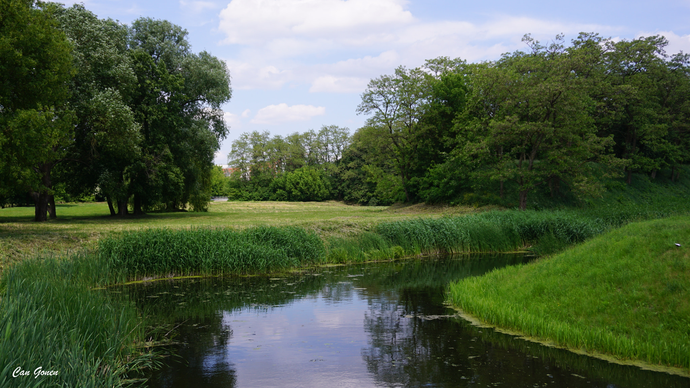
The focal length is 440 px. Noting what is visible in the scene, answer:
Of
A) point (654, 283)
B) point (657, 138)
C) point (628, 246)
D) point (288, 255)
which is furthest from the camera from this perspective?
point (657, 138)

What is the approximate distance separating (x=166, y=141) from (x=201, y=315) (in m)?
24.6

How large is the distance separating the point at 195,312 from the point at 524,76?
3156 cm

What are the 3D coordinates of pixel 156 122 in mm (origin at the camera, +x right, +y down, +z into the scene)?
(-13537, -5132, 31484)

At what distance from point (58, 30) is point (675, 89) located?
55541 millimetres

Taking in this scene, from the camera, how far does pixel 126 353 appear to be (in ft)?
25.5

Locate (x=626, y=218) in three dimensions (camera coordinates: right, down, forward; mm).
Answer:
(15521, 1364, 24188)

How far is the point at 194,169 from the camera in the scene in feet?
117

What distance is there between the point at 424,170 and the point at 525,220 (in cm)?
2049

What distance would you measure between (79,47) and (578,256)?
91.4ft

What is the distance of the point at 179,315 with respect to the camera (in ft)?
36.5

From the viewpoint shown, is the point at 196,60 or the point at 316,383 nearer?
the point at 316,383

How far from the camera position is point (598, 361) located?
7.68 metres

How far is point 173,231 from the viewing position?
56.0 feet

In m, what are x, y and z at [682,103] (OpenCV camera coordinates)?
(37.01, -9.88, 48.12)

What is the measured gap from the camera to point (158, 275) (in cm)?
1565

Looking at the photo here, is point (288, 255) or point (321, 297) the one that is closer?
point (321, 297)

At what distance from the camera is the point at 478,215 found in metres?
25.9

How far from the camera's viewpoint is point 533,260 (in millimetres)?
17750

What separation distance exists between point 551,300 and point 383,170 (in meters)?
47.3

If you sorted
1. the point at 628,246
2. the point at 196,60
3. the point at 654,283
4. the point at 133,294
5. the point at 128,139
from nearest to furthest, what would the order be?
1. the point at 654,283
2. the point at 628,246
3. the point at 133,294
4. the point at 128,139
5. the point at 196,60

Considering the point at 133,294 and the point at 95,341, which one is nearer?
the point at 95,341

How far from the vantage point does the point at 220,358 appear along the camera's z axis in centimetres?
812
